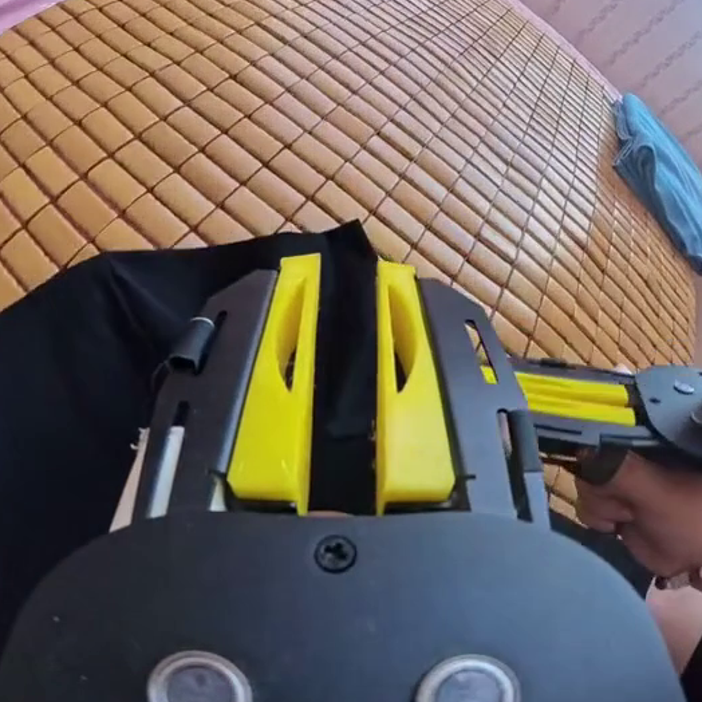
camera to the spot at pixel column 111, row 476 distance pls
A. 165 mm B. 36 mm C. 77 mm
A.
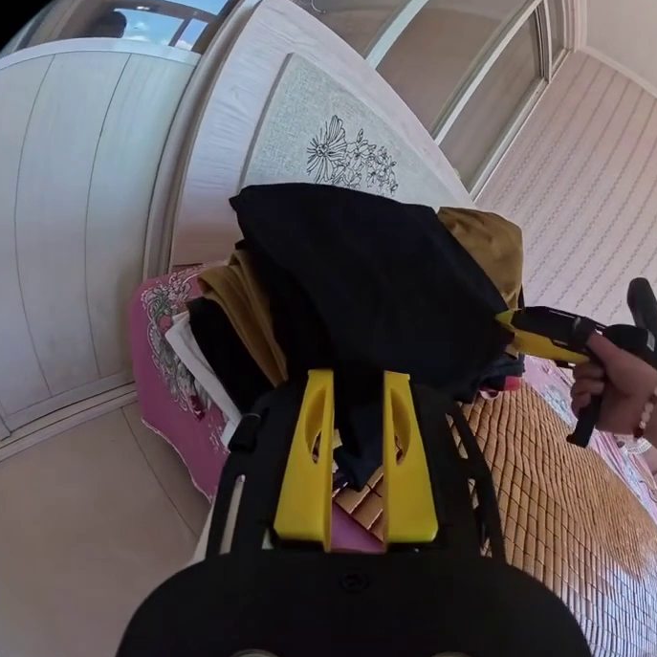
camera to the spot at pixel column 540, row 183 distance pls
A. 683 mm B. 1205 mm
B.
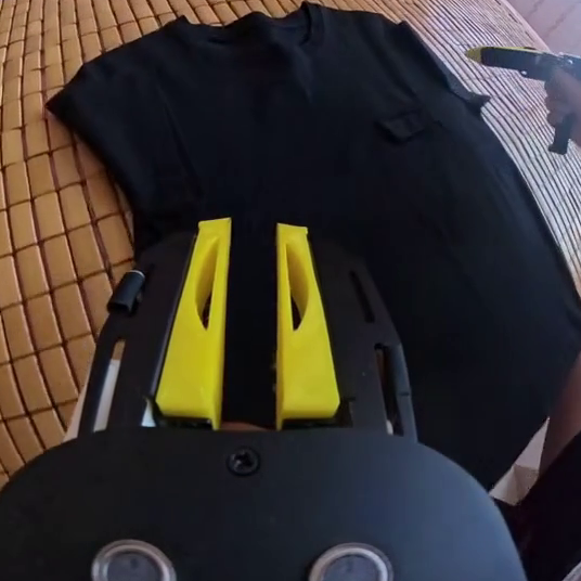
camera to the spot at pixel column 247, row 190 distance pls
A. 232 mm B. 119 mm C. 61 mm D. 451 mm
A.
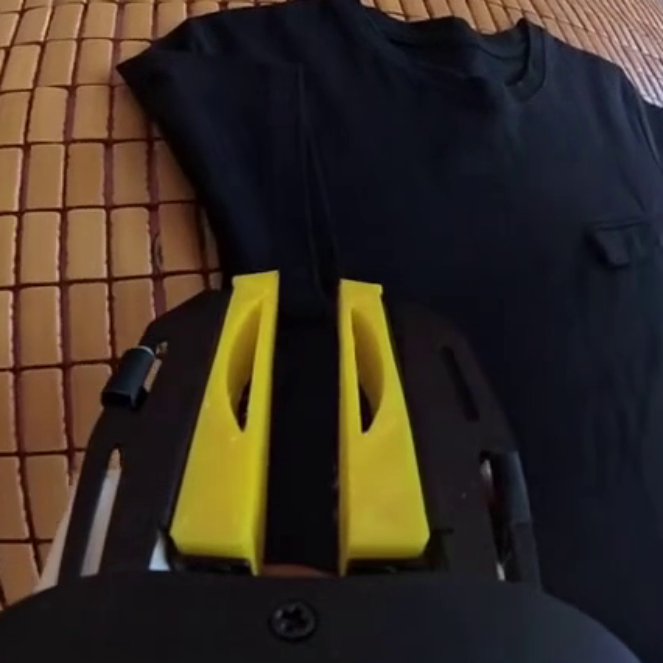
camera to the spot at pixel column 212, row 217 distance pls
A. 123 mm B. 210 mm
B.
